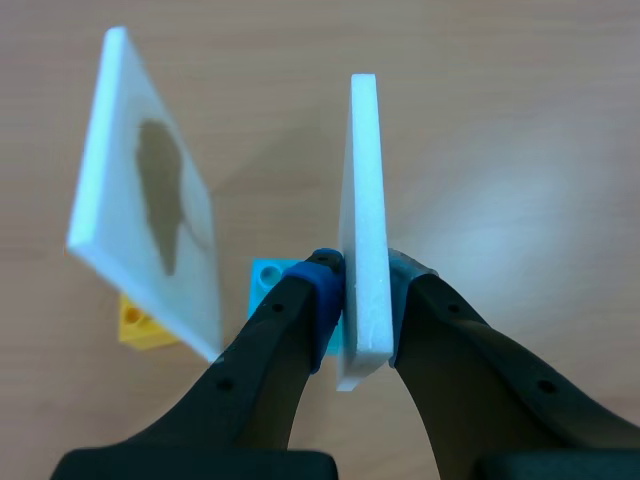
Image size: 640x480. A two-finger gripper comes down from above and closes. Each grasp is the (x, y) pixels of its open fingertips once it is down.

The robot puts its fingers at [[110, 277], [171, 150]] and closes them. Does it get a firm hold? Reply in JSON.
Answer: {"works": false, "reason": "too_narrow"}

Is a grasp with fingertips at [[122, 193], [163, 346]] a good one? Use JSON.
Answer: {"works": false, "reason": "finger_hits_object"}

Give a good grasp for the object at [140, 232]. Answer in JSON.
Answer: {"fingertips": [[65, 246], [218, 118]]}

